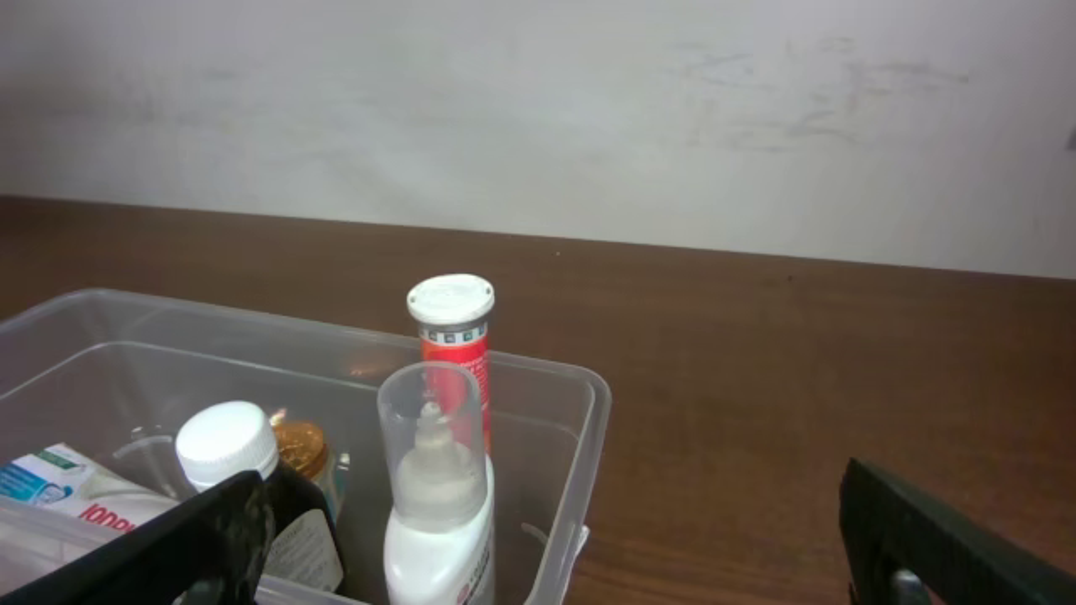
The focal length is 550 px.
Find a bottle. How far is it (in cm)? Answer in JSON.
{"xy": [439, 535], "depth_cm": 16.9}
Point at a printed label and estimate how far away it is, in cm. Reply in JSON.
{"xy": [305, 562], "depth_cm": 22.5}
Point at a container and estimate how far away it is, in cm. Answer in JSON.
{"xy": [125, 360], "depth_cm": 33.0}
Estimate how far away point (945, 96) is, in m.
0.49
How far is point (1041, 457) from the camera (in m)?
0.33
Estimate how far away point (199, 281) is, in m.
0.55
